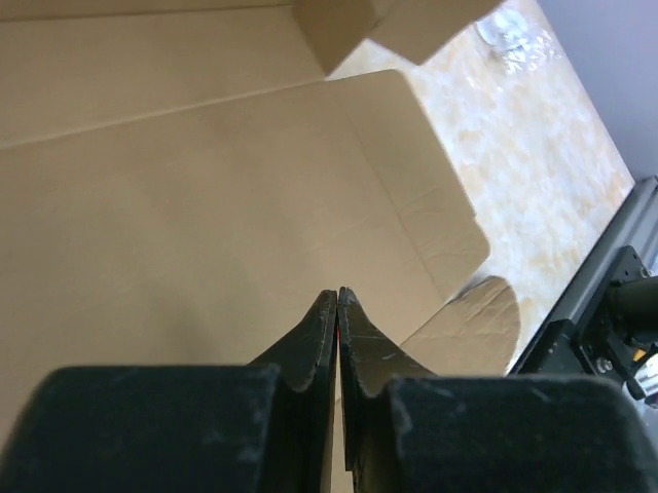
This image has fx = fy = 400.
3D dist the spot at pixel (319, 303) to the bare panel at pixel (206, 205):
111 mm
nearer of the spot at pixel (548, 216) and the bare panel at pixel (206, 205):
the bare panel at pixel (206, 205)
the spot at pixel (319, 303) compared to the spot at pixel (261, 142), nearer:
the spot at pixel (319, 303)
3D distance between the spot at pixel (475, 163) and the spot at pixel (548, 216):
109 mm
the spot at pixel (475, 163) minus the spot at pixel (336, 181) depth:
93 mm
camera proximity the spot at pixel (191, 101) vs the spot at pixel (387, 266):
the spot at pixel (191, 101)
Distance (the spot at pixel (191, 101), the spot at pixel (387, 266)):
155 mm
range the spot at pixel (261, 142) to the spot at pixel (336, 181):
54 mm
